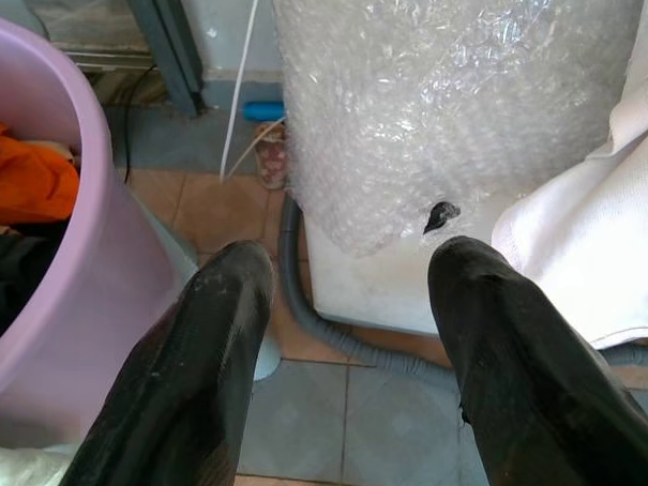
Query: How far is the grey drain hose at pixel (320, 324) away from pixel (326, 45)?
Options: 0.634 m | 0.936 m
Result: 0.634 m
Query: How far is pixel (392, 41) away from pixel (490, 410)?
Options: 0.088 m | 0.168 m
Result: 0.168 m
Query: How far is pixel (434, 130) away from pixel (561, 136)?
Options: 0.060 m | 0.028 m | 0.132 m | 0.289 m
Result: 0.060 m
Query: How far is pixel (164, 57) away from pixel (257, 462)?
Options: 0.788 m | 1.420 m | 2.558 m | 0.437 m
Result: 0.788 m
